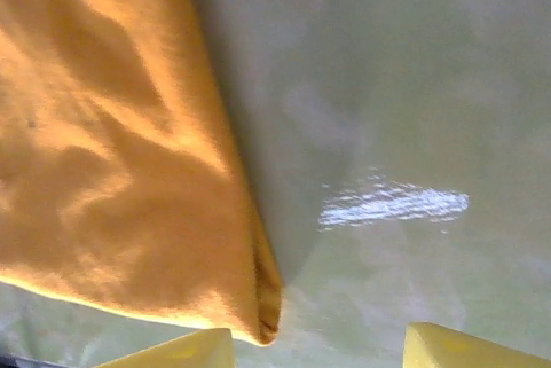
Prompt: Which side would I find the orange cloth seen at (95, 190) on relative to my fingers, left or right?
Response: left

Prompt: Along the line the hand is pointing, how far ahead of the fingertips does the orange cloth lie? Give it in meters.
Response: 0.078 m

